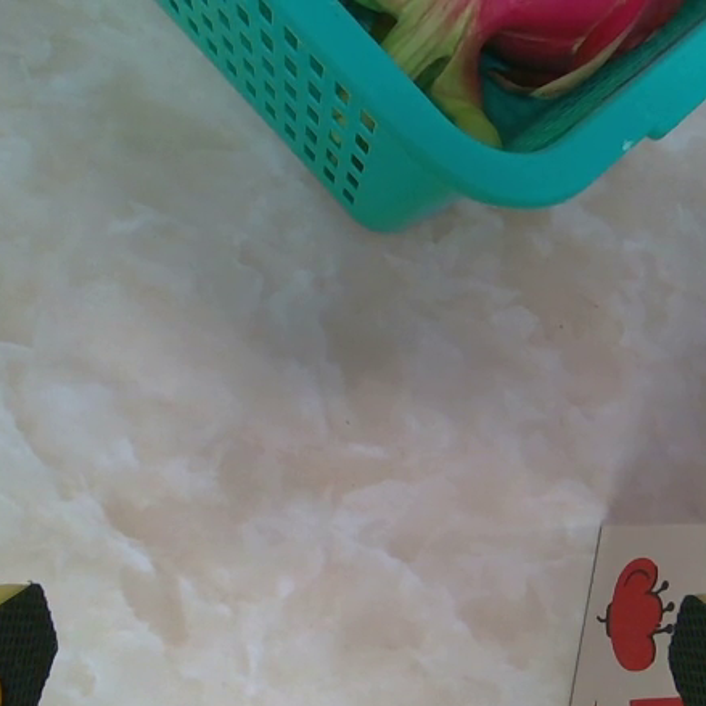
Side offset from my fingertips to the basket at (380, 177)?
0.2 in right
Align with the dragon fruit at (552, 44): left or right?
right
Up or down in the image to point at the dragon fruit at (552, 44)?
up
In gripper-forward terms, how far away is the basket at (380, 177) from the tips?
5.6 in
